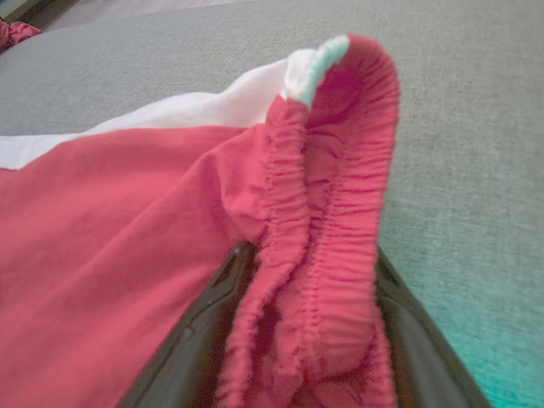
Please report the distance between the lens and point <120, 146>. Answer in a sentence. The estimated depth of point <120, 146> from the camera is 13.0 centimeters.
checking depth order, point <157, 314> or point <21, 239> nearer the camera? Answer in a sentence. Between point <157, 314> and point <21, 239>, the one closer to the camera is point <157, 314>.
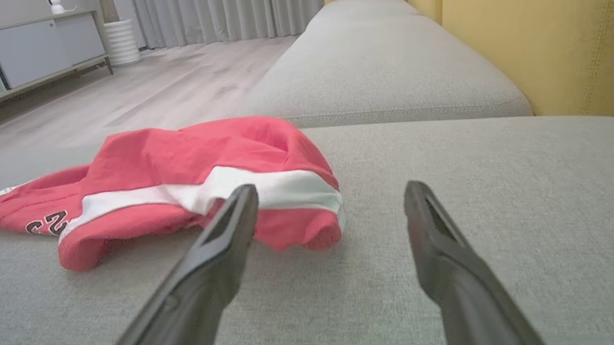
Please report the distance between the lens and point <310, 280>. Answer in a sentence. The estimated depth of point <310, 280> from the camera is 23.3 centimeters.
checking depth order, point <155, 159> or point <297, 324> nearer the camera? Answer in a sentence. Between point <155, 159> and point <297, 324>, the one closer to the camera is point <297, 324>.
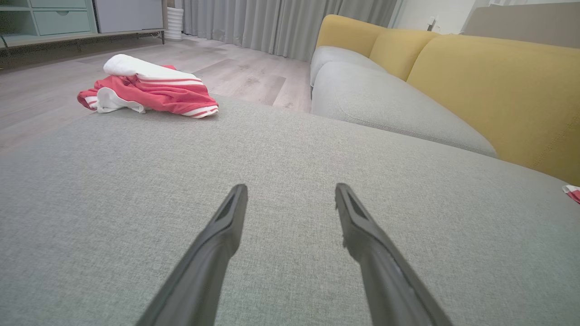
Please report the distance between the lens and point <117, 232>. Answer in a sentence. The estimated depth of point <117, 232> from the camera is 17.3 centimeters.
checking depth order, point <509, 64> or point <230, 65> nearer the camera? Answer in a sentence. Between point <509, 64> and point <230, 65>, the one closer to the camera is point <509, 64>.
